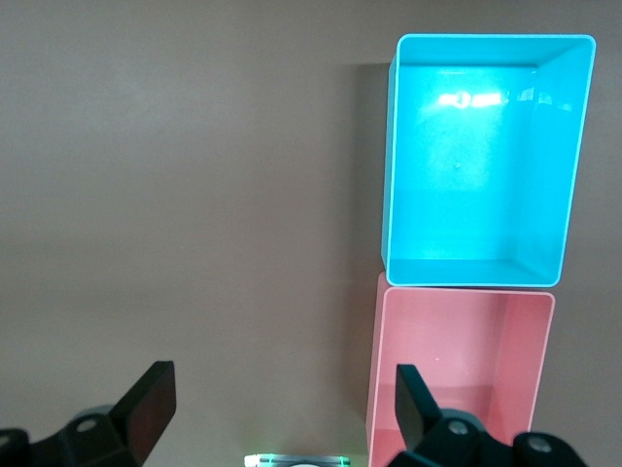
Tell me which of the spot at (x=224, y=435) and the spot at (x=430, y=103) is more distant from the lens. spot at (x=224, y=435)
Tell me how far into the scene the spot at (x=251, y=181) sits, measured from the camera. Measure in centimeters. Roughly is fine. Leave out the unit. 59
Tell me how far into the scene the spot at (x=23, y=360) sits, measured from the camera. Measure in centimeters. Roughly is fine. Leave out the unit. 66
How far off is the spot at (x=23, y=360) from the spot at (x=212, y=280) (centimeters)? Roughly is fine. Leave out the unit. 38
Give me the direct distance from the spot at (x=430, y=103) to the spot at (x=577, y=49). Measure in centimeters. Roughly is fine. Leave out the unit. 19
